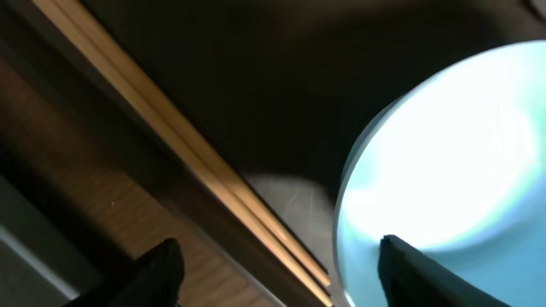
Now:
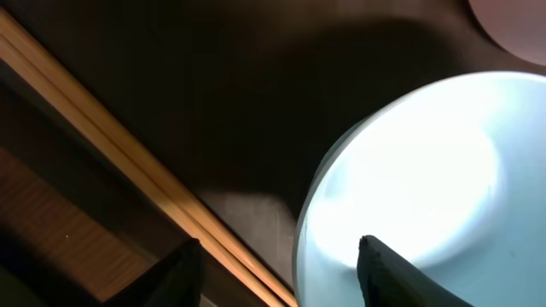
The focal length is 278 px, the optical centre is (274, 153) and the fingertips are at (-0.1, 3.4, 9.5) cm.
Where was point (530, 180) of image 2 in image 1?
out of view
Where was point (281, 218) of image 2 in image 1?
[314, 196]
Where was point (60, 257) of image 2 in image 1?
[107, 222]
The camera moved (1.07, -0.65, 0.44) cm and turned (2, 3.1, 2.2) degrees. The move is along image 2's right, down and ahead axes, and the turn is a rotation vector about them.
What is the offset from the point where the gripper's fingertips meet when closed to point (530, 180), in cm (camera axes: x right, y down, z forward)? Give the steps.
In image 1: out of view, so can't triangulate
Depth by eye ~ 11.6 cm
Right of the camera = (x - centre x) * depth / focal length = (530 - 274) * 11.6 / 278 = 10.7 cm
Down from the camera = (y - centre y) * depth / focal length = (180 - 153) * 11.6 / 278 = 1.1 cm
Offset = (right, down, depth) - fingertips = (10.7, 1.1, 11.6) - (-0.1, 3.4, 9.5) = (10.8, -2.3, 2.1) cm
Between the fingers? no
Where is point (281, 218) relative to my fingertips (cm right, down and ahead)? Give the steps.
In image 1: (314, 196)
Lens distortion: small
Without the rotation = (314, 196) rotated by (-2, -3.1, -2.2) degrees = (301, 204)
Parallax in x = 301 - 281 = 20 px
Pixels from centre = 301 - 274 = 27 px
Depth = (focal length * move right - pixels from centre * move ahead) / parallax = (278 * 1.07 - 27 * 0.44) / 20 = (297.46 - 11.88) / 20 = 285.58 / 20 = 14.3 cm
Right of the camera = (x - centre x) * depth / focal length = (281 - 274) * 14.3 / 278 = 0.4 cm
Down from the camera = (y - centre y) * depth / focal length = (218 - 153) * 14.3 / 278 = 3.3 cm
Offset = (right, down, depth) - fingertips = (0.4, 3.3, 14.3) - (-0.1, 3.4, 9.5) = (0.5, -0.1, 4.8) cm
Between the fingers? no
